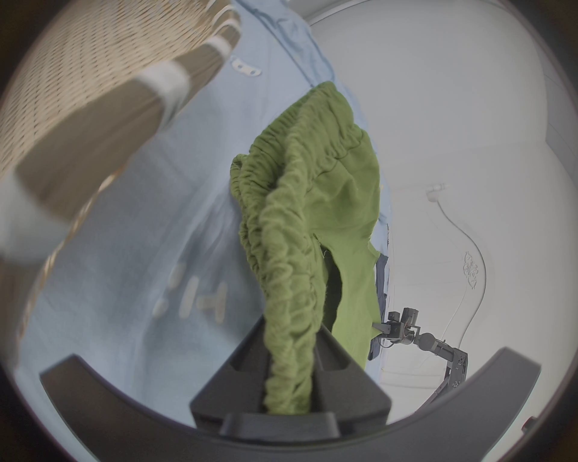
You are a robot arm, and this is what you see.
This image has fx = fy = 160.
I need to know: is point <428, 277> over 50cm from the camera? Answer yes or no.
yes
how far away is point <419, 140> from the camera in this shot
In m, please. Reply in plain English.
From the viewpoint of this photo, point <419, 140> is 1.095m away.
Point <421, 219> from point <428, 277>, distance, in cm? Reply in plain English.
The vector from point <421, 219> to point <428, 277> has a length of 43.6cm.
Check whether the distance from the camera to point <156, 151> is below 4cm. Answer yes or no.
no
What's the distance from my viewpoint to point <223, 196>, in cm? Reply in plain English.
The estimated depth of point <223, 196> from the camera is 10.7cm.
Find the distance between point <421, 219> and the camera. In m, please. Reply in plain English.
The camera sees point <421, 219> at a depth of 0.925m.
